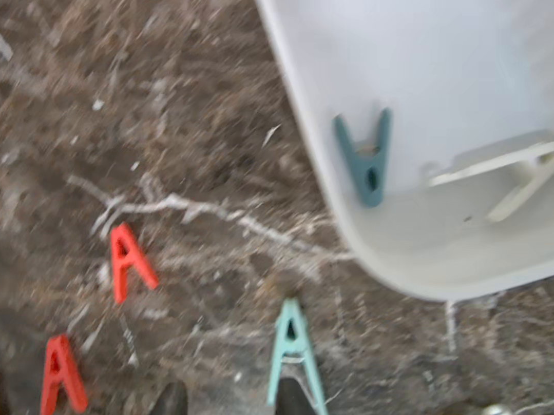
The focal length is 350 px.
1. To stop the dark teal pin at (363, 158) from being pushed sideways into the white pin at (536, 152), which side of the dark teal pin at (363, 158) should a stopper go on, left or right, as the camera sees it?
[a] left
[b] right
b
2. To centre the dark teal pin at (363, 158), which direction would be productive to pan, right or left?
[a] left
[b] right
b
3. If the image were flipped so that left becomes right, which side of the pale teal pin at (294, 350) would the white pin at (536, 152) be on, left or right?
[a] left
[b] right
a
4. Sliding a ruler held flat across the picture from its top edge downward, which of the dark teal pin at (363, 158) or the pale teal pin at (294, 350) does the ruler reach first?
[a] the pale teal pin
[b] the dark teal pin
b
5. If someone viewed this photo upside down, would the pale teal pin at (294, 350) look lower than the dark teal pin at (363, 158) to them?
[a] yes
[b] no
b
